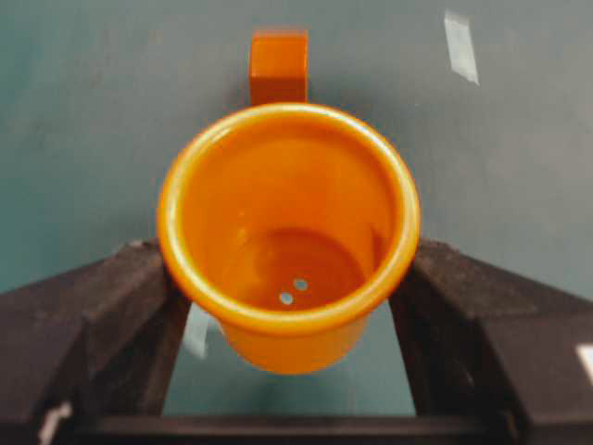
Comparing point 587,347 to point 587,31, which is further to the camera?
point 587,31

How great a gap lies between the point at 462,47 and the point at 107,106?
0.164m

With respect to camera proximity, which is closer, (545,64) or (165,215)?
(165,215)

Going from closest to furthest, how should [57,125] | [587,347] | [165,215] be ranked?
[587,347]
[165,215]
[57,125]

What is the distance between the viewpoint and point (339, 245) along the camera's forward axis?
159mm

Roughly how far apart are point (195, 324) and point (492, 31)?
195mm

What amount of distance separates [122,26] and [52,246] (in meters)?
0.123

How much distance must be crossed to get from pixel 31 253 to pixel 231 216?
0.353ft

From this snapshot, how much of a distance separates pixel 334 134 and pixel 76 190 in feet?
0.455

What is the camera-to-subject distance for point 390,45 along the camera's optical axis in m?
0.275

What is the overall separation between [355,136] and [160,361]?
0.210 feet

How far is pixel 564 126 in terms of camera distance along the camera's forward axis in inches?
9.69

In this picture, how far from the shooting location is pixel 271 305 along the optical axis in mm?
162

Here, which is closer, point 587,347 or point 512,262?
point 587,347

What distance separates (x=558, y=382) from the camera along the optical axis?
7.1cm

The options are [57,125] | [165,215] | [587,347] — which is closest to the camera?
[587,347]

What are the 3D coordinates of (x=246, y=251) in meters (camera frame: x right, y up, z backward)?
(-0.011, -0.009, -0.160)

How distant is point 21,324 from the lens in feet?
0.264

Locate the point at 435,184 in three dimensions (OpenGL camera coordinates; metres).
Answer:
(0.059, 0.014, -0.233)

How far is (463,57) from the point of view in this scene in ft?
0.884

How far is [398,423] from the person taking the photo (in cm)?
7.8

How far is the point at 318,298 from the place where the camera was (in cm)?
16.2

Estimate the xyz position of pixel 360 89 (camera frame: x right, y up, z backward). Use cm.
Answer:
(3.3, 5.7, -26.1)
